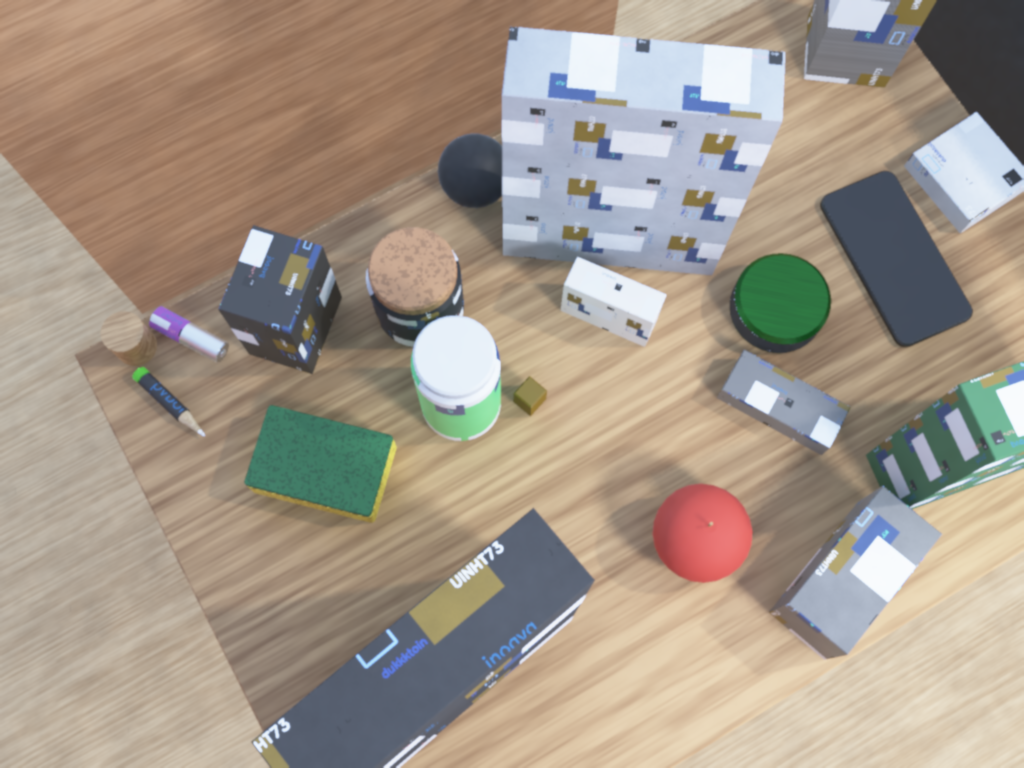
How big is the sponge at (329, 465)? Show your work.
True size ≈ 11.5 cm
Edges: (255, 446), (386, 480)
Apparent size = √((386 − 255)² + (480 − 446)²) = 135 px
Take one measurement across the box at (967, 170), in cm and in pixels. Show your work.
True size ≈ 8.4 cm
Edges: (939, 137), (998, 207)
Apparent size = √((998 − 939)² + (207 − 137)²) = 92 px
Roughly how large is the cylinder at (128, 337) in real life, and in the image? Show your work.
True size ≈ 5.1 cm
Edges: (108, 317), (149, 359)
Apparent size = √((149 − 108)² + (359 − 317)²) = 59 px
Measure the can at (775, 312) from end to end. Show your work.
True size ≈ 8.9 cm
Edges: (758, 348), (802, 258)
Apparent size = √((802 − 758)² + (348 − 258)²) = 100 px
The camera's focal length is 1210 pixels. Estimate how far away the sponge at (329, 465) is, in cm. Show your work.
Depth = focal length × true size ÷ apparent size = 1210 × 11.5 ÷ 135 = 103.1 cm
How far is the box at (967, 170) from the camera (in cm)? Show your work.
Depth = focal length × true size ÷ apparent size = 1210 × 8.4 ÷ 92 = 110.5 cm
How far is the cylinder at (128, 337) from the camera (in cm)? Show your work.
Depth = focal length × true size ÷ apparent size = 1210 × 5.1 ÷ 59 = 104.6 cm
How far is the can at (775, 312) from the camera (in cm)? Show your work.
Depth = focal length × true size ÷ apparent size = 1210 × 8.9 ÷ 100 = 107.7 cm
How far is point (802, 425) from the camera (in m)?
1.032
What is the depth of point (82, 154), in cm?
144.9
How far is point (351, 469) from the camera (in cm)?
101.1
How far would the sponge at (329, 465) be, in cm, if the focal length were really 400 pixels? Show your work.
Depth = focal length × true size ÷ apparent size = 400 × 11.5 ÷ 135 = 34.1 cm
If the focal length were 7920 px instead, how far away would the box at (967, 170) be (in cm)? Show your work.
Depth = focal length × true size ÷ apparent size = 7920 × 8.4 ÷ 92 = 723.1 cm
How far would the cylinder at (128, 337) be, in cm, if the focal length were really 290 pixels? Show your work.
Depth = focal length × true size ÷ apparent size = 290 × 5.1 ÷ 59 = 25.1 cm
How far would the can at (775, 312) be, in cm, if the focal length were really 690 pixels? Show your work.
Depth = focal length × true size ÷ apparent size = 690 × 8.9 ÷ 100 = 61.4 cm
